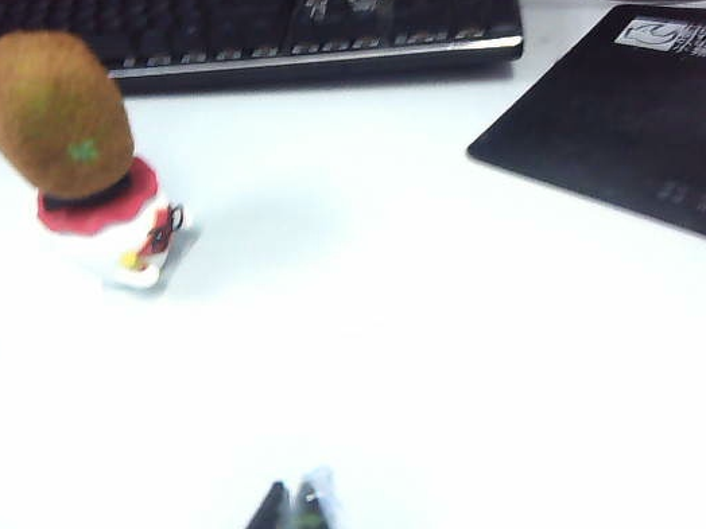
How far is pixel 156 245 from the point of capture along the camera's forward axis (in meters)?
0.265

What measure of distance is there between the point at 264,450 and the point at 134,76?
0.282 m

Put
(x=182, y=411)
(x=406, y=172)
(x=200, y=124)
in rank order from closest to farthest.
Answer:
(x=182, y=411) → (x=406, y=172) → (x=200, y=124)

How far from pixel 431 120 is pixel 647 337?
17.7 centimetres

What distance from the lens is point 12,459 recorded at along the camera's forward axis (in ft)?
0.751

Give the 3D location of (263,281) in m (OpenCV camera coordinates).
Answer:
(-0.041, 0.008, 0.280)

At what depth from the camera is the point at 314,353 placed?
0.249 m

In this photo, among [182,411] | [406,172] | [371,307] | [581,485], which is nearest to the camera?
[581,485]

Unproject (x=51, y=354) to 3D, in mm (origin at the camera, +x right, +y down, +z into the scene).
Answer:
(-128, 38, 263)

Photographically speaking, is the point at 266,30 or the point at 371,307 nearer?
the point at 371,307

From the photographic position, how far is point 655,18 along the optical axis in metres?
0.408

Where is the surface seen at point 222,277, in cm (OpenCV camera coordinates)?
(-6.0, 0.6, 28.4)

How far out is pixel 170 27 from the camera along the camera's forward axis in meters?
0.396

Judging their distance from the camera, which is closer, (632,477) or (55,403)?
(632,477)

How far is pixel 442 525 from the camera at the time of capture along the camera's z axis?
0.196 meters

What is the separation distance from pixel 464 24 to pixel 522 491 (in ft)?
0.871

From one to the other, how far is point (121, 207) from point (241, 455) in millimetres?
112

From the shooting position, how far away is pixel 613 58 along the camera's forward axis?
1.246ft

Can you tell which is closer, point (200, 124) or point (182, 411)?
point (182, 411)

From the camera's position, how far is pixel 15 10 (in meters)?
0.443

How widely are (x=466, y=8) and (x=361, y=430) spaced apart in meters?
0.266

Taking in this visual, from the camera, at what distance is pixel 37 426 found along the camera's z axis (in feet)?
0.780

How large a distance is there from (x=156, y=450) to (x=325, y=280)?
99 mm
